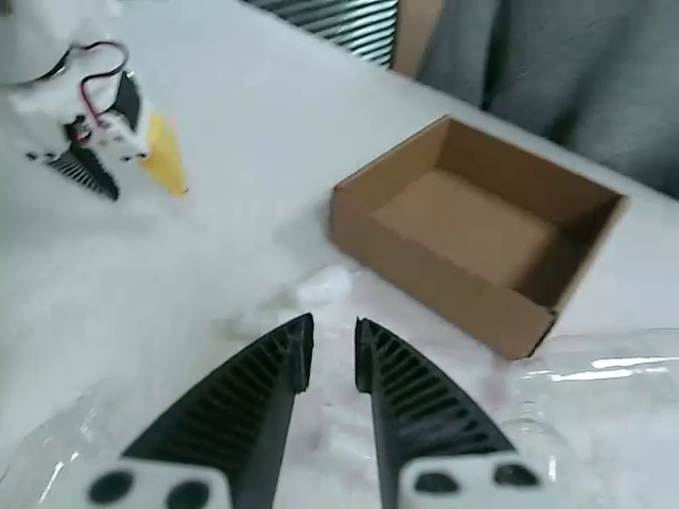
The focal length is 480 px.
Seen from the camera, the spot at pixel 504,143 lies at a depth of 38 cm.
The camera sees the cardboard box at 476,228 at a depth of 38 cm.
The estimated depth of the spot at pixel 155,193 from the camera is 35 cm.
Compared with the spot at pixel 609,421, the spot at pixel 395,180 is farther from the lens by 10 cm.
